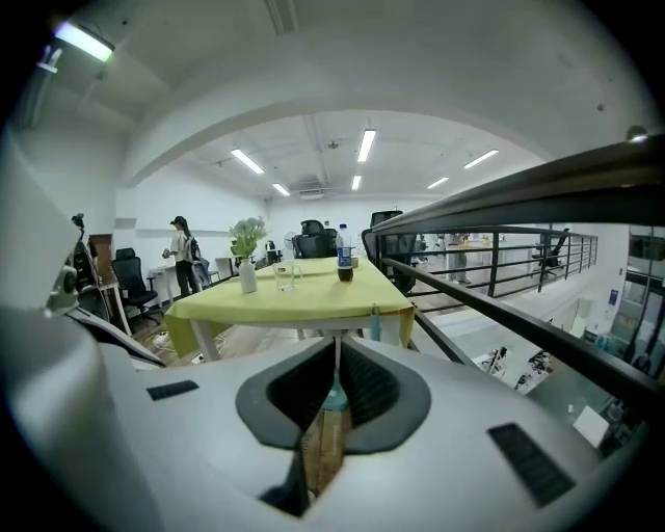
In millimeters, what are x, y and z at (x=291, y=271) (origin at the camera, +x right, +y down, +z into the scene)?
(-168, 35, 556)

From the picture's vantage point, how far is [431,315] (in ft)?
4.914

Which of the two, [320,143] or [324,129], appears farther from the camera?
[320,143]

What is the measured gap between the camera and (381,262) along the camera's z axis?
1092 mm

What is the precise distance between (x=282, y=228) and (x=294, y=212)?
79.7 centimetres

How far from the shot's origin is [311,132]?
2906 millimetres

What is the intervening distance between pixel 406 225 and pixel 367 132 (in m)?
2.815

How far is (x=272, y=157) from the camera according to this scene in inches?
141.73

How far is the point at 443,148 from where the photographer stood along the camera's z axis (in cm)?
313.5

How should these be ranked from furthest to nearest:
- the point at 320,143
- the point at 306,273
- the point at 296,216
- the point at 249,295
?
the point at 296,216
the point at 320,143
the point at 306,273
the point at 249,295

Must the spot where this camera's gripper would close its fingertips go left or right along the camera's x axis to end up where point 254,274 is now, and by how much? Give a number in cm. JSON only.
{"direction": "left", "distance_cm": 31.3}

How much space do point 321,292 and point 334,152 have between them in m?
4.470

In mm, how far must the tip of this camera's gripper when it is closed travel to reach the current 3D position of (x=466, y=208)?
361

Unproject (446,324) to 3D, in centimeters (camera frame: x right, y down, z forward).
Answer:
(103.3, 59.7, 125.6)

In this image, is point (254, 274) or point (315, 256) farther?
point (315, 256)

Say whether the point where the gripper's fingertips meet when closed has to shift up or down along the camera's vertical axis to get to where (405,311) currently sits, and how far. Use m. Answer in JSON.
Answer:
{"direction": "down", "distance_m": 0.074}

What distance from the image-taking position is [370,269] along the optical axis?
0.840 m

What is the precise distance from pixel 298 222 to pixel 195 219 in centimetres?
355.9

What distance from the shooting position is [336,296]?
18.70 inches

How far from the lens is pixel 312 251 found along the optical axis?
5.726 ft

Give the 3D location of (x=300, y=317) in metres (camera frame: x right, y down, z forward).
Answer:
(-0.094, 0.142, 0.383)

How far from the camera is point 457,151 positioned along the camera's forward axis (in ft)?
10.277

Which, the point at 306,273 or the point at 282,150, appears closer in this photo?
the point at 306,273

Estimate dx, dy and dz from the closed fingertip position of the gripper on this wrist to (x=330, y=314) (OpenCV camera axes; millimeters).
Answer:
(-10, 78, 273)

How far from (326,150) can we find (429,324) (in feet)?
14.853

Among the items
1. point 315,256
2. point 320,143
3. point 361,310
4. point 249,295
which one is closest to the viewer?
point 361,310

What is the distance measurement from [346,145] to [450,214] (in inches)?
168.58
